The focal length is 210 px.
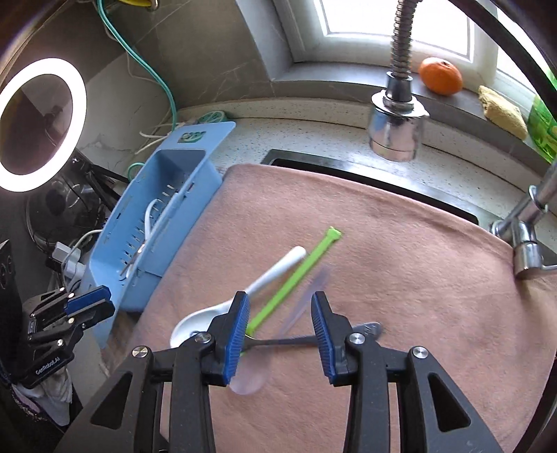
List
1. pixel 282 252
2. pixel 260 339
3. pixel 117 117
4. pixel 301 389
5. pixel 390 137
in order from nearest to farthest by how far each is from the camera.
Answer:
pixel 390 137 < pixel 301 389 < pixel 260 339 < pixel 282 252 < pixel 117 117

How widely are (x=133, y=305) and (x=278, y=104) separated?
0.423 meters

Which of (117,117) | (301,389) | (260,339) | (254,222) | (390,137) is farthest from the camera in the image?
(117,117)

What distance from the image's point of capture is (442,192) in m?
0.230

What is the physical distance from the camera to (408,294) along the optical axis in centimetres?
16.5

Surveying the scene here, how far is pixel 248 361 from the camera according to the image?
18.4 cm

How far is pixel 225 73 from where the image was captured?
0.339 meters

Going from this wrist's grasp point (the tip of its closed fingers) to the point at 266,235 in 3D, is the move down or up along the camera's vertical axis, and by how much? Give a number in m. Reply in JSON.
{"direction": "up", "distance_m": 0.044}

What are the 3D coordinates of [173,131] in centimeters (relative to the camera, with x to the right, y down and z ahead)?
(-21.4, -22.2, 35.3)

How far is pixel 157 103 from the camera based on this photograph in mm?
440

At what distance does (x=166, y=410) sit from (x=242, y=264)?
0.707ft

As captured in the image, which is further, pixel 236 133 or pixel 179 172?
pixel 236 133

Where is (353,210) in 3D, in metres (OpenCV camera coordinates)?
(0.078, -0.033, 0.219)

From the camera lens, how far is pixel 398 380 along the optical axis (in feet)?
0.199

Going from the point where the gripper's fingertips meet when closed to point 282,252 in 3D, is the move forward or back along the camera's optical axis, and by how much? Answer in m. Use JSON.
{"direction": "forward", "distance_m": 0.094}

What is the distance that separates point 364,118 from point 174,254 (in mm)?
366

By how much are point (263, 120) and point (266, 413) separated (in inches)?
19.41

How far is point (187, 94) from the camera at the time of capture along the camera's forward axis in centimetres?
43.9

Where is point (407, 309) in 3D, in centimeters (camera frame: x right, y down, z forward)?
(11.3, 6.0, 16.1)

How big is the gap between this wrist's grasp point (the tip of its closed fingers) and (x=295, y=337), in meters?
0.074

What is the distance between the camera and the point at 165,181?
37.5cm

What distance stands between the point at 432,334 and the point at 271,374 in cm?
15.2

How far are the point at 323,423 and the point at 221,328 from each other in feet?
0.486

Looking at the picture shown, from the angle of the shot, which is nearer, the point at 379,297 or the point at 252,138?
the point at 379,297

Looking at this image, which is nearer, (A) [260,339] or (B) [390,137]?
(B) [390,137]

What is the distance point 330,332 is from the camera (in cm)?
8.2

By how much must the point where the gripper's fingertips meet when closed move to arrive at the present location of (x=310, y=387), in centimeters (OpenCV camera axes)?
(2.6, 9.2, 2.9)
